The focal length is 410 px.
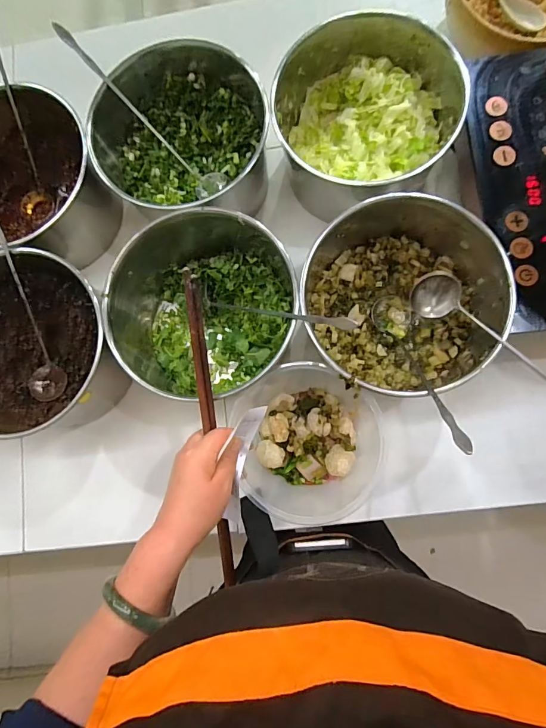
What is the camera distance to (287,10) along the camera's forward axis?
0.65 metres

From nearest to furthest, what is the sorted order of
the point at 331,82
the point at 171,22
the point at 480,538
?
the point at 331,82
the point at 171,22
the point at 480,538

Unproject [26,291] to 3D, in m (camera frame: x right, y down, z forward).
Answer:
(-0.311, -0.092, 0.512)

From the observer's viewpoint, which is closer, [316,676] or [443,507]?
[316,676]

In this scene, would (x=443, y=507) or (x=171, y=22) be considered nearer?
(x=443, y=507)

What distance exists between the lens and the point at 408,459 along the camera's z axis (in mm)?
524

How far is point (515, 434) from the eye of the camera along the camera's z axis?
51.3 cm

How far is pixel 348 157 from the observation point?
1.725ft

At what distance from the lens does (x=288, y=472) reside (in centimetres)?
51.1

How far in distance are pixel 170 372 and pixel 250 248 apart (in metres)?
0.20

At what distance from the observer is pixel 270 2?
65.8 cm

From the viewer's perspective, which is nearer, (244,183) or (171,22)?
(244,183)

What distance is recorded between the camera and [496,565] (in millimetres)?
1188

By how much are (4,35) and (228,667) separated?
2.36m

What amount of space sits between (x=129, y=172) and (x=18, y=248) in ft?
0.62

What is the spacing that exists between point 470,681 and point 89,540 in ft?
1.63

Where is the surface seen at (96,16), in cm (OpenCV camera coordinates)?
(-71.7, -141.4, 165.1)

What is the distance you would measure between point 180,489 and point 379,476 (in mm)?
268

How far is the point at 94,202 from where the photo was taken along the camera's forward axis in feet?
1.83

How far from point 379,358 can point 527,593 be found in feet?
3.55

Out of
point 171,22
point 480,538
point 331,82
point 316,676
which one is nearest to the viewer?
point 316,676

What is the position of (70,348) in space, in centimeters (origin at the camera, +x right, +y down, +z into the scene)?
(-27.3, -2.0, 54.6)

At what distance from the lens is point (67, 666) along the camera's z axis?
1.050 feet
